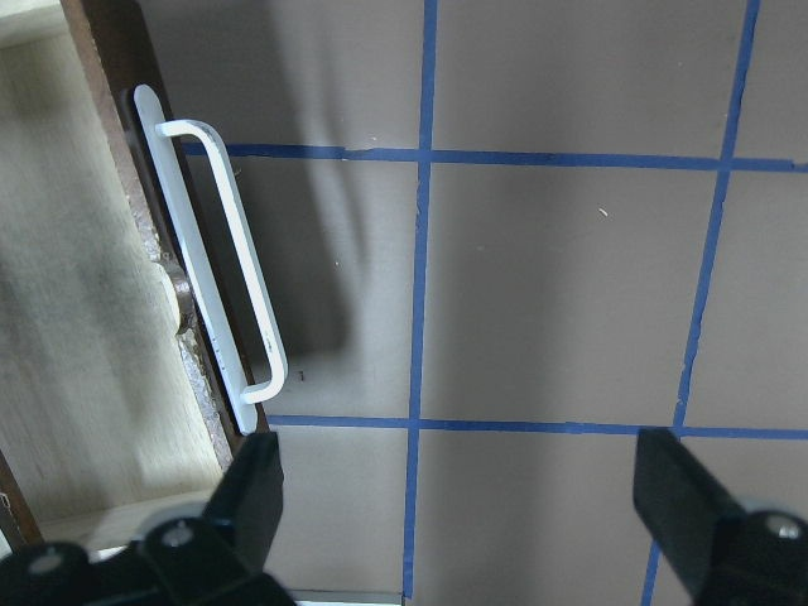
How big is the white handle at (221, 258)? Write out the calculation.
Real size ≈ 16.3 cm
Edges: (178, 120), (265, 399)
Size in pixels = sqrt((265 - 178)^2 + (399 - 120)^2) = 292 px
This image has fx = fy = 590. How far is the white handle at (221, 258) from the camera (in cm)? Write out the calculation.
Depth = focal length * real size / size in pixels = 590 * 16.3 / 292 = 32.9 cm
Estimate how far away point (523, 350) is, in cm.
51.4
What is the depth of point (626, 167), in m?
0.467
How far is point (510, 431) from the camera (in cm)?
53.7
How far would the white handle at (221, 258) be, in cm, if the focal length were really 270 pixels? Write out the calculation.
Depth = focal length * real size / size in pixels = 270 * 16.3 / 292 = 15.1 cm
